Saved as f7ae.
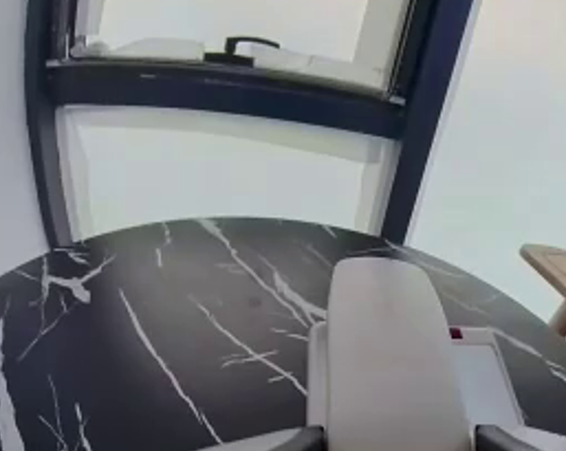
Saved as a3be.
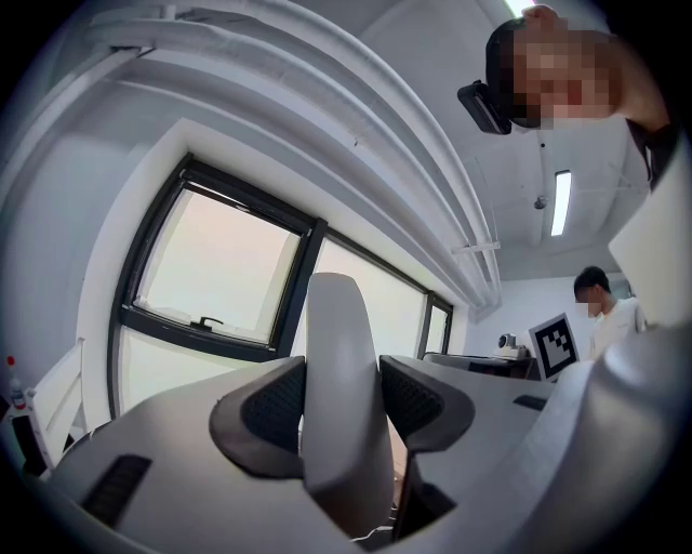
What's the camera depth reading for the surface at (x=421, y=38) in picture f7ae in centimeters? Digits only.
66.2
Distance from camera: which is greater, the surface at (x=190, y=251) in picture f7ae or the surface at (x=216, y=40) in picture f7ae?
surface at (x=216, y=40) in picture f7ae
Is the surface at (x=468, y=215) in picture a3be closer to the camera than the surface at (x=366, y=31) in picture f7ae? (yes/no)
no
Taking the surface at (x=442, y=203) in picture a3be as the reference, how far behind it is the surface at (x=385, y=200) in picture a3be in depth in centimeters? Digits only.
14.1
